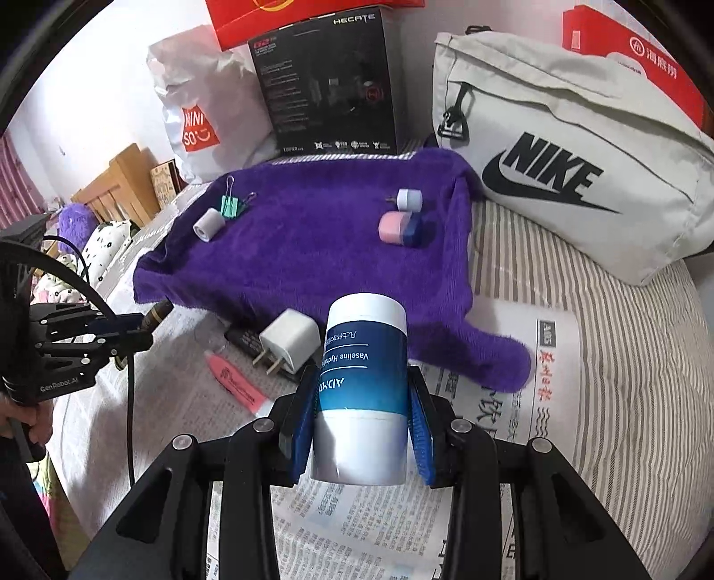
- pixel (444,198)/pixel (267,501) farther from lens: Pixel (444,198)
- pixel (311,513) depth from viewpoint: 12.2 centimetres
- pixel (558,195) depth value: 18.9 centimetres
- depth reading for pixel (350,85): 29.0 centimetres
- pixel (428,185) distance from lens: 26.8 centimetres
- camera depth of pixel (506,126): 19.2 centimetres
